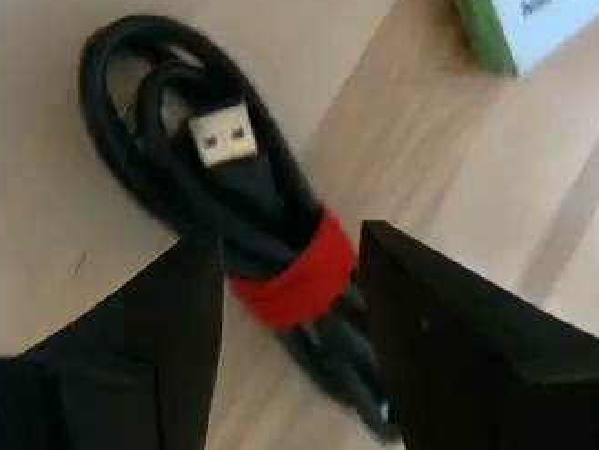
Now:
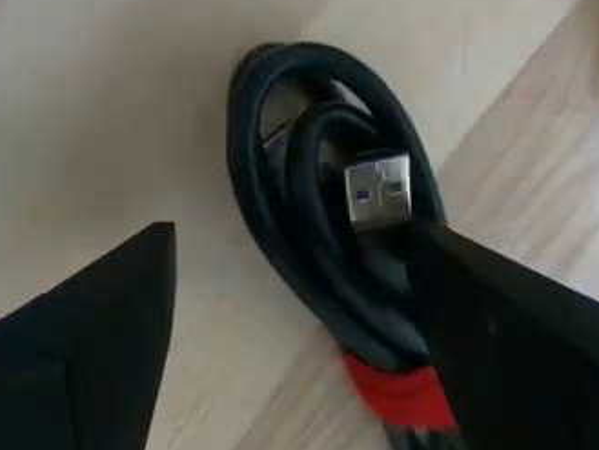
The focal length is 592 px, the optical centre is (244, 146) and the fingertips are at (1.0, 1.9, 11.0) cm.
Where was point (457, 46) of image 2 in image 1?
[306, 42]
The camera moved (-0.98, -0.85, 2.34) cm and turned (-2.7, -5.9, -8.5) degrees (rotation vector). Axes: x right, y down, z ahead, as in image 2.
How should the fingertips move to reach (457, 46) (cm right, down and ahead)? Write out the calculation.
In image 1: (306, 42)
Lens distortion: small
With the camera's turn undone = (306, 42) rotated by (2.7, 5.9, 8.5) degrees = (387, 26)
Disparity in x = 387 - 457 = -70 px
Pixels from centre = 387 - 244 = 143 px
Depth = (focal length * move right - pixels from centre * move ahead) / disparity = (592 * (-0.98) - 143 * 2.34) / (-70) = (-580.16 - 334.62) / (-70) = -914.78 / (-70) = 13.1 cm
Right of the camera = (x - centre x) * depth / focal length = (457 - 244) * 13.1 / 592 = 4.7 cm
Down from the camera = (y - centre y) * depth / focal length = (46 - 146) * 13.1 / 592 = -2.2 cm
From the fingertips = (right, down, depth) - fingertips = (4.7, -2.2, 13.1) - (1.0, 1.9, 11.0) = (3.7, -4.1, 2.1) cm
Between the fingers? no
